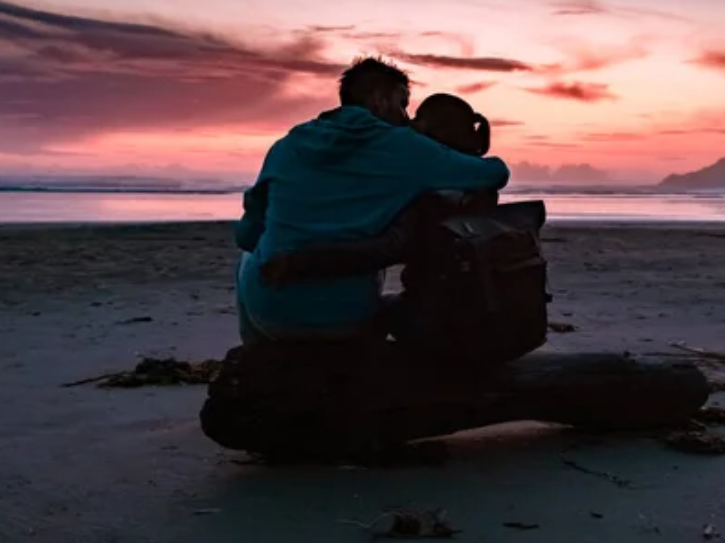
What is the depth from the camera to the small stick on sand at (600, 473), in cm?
435.9
